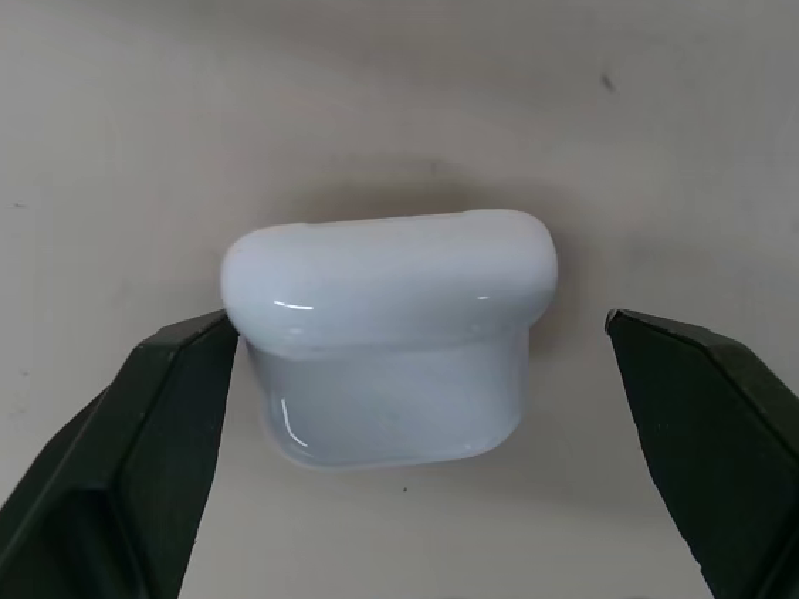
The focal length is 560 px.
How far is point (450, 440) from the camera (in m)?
0.096
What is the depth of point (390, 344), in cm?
8.5
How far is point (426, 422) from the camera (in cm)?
9.5
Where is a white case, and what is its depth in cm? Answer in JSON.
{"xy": [388, 335], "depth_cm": 8.3}
